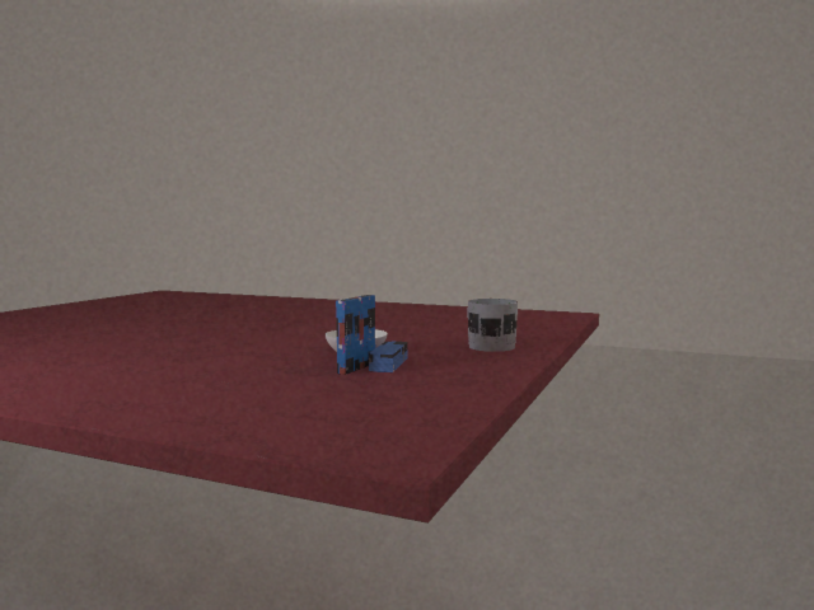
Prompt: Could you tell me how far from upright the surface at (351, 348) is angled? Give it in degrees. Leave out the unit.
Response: 0

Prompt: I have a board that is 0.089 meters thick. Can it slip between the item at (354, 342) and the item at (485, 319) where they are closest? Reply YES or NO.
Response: YES

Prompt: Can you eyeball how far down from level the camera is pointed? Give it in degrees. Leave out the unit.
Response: 8

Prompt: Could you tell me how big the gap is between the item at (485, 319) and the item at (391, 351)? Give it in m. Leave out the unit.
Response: 0.125

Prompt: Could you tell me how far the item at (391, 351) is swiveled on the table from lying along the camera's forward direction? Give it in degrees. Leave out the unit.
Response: 13

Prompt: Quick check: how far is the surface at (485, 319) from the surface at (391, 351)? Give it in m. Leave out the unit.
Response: 0.192

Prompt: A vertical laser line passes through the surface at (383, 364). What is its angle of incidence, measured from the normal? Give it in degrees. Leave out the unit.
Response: 90

